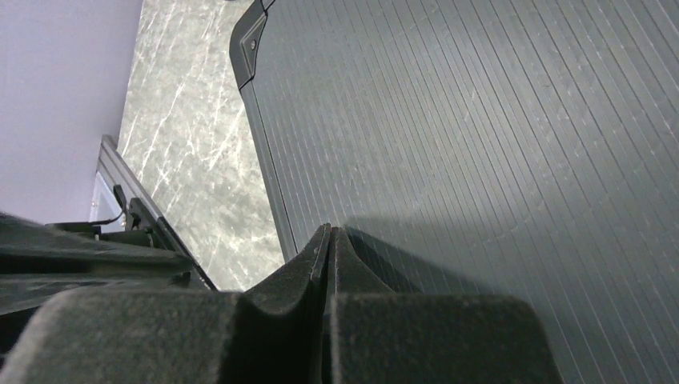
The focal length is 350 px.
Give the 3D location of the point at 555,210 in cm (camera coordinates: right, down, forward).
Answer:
(5.9, 0.6, 9.8)

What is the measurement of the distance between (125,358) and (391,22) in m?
0.135

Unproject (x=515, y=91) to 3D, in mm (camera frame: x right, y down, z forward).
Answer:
(52, -30, 106)

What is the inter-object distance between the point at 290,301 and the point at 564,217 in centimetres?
7.8

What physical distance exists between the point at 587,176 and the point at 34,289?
0.656ft

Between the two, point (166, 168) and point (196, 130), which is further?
point (166, 168)

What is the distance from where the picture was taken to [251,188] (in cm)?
36.2

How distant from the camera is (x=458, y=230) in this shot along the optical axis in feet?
0.382

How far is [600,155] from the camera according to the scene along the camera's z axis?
3.61 inches

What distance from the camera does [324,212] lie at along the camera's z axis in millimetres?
156

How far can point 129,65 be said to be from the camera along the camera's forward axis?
2.039 ft

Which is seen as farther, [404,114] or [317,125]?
[317,125]

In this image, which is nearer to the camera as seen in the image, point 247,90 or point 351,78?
point 351,78

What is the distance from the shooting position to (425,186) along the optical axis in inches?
4.91

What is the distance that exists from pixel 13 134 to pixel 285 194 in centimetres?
64.9

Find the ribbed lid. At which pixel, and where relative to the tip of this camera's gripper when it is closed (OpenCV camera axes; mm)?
(497, 121), offset (53, -40, -40)

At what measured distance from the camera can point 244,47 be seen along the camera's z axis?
19.3 centimetres

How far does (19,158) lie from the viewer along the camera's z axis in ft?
1.911
